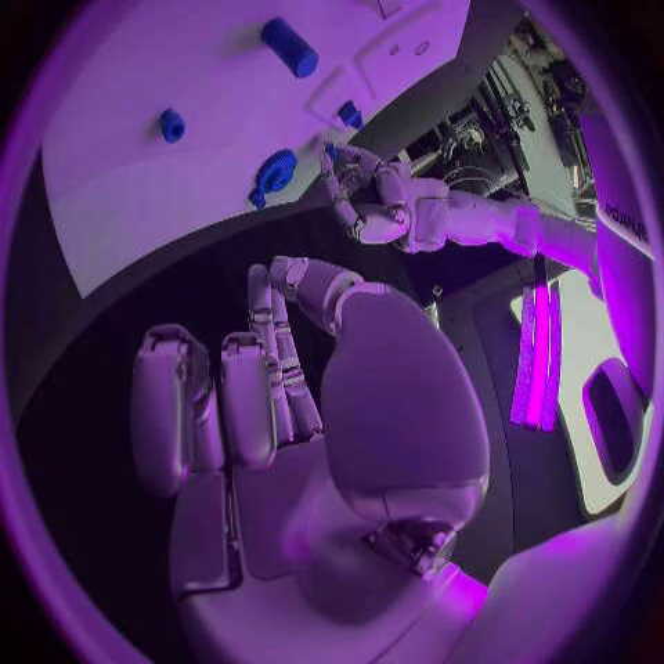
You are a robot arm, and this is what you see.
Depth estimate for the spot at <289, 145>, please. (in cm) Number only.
18.5

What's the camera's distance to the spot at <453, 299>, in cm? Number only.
247.8

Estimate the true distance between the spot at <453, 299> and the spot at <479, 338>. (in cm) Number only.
78.7

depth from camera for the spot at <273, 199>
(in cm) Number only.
28.3

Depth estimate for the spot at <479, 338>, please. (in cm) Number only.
184.4

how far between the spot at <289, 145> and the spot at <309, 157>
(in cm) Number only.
6.2

